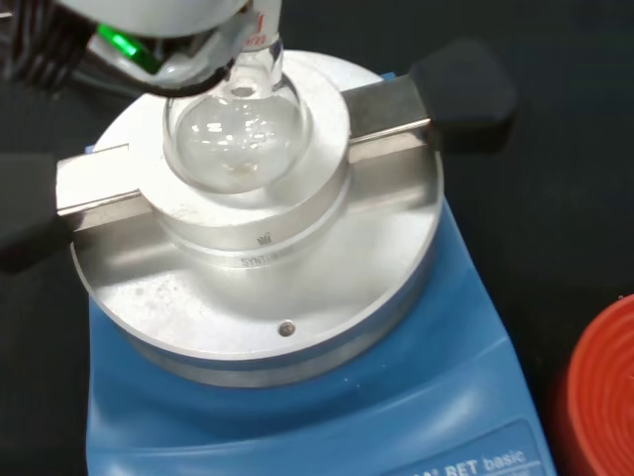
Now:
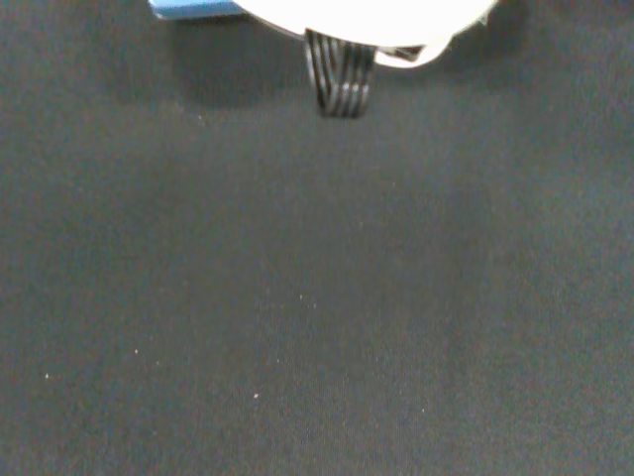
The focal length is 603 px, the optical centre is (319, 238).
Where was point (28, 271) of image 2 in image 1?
out of view
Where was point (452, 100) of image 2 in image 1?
out of view
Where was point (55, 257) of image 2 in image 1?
out of view
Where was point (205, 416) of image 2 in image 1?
out of view
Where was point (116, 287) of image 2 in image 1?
out of view
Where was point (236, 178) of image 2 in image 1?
out of view
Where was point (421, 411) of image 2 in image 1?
out of view
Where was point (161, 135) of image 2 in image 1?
out of view
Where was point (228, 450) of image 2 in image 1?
out of view
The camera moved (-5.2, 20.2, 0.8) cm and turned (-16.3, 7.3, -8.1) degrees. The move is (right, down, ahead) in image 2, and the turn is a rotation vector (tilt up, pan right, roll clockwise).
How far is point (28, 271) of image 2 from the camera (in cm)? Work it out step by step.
In image 1: out of view, so can't triangulate
Depth by eye ≈ 21.6 cm
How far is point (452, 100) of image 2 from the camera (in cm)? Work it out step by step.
In image 1: out of view, so can't triangulate
Depth by eye ≈ 24.9 cm
